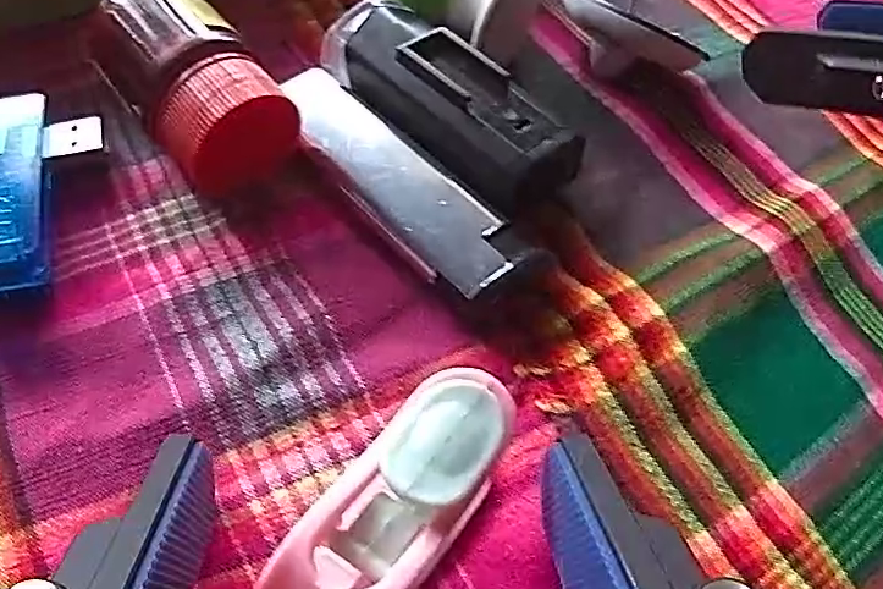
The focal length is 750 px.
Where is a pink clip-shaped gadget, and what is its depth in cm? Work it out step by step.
Location: (370, 540)
Opposite edges: (344, 470), (447, 549)
Apparent size = sqrt((447 - 344)^2 + (549 - 470)^2) = 130 px
Actual size: about 1.9 cm
Depth = focal length * actual size / apparent size = 750 * 1.9 / 130 = 11.0 cm
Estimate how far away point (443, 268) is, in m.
0.15
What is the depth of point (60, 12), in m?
0.21
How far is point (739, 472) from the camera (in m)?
0.13
